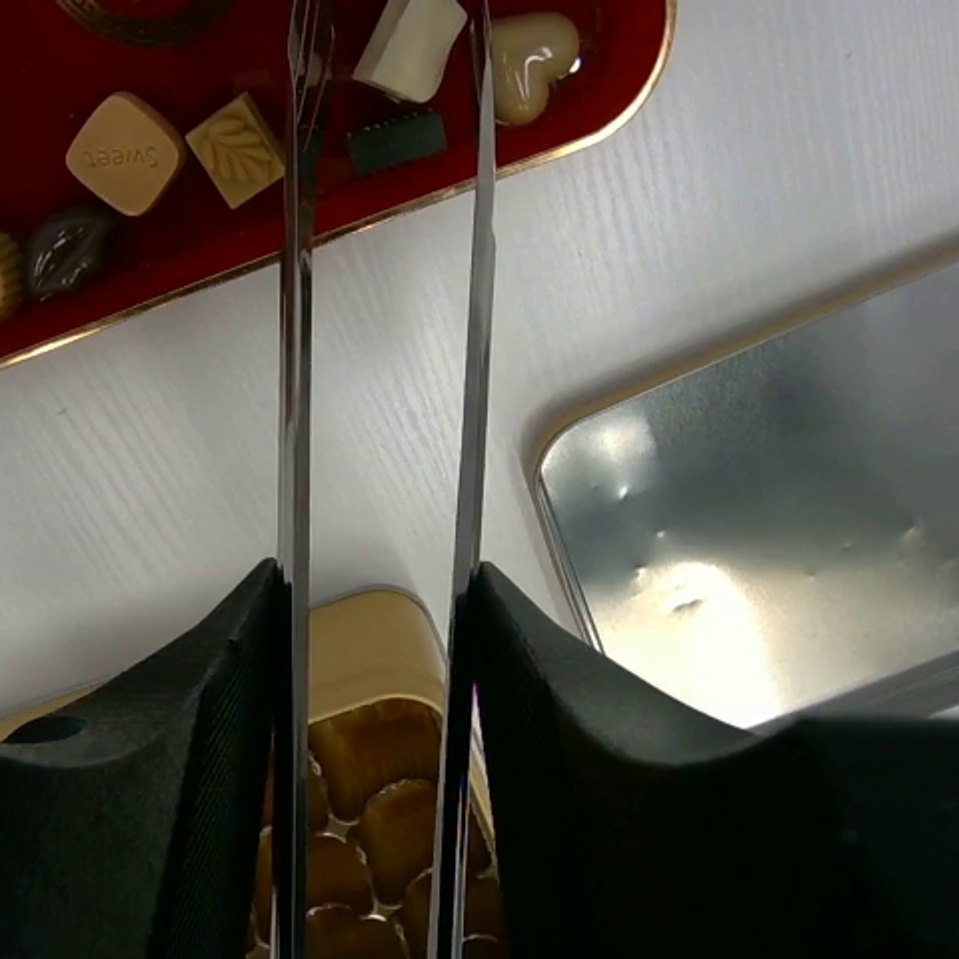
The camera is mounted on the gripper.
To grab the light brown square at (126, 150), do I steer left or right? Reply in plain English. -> Measured against the claw, the light brown square at (126, 150) lies left.
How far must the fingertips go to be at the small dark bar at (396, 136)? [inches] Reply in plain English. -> The gap from the gripper tips to the small dark bar at (396, 136) is around 4.9 in.
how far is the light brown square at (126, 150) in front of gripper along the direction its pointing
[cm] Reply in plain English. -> The gripper's remaining advance to be level with the light brown square at (126, 150) is 11.4 cm.
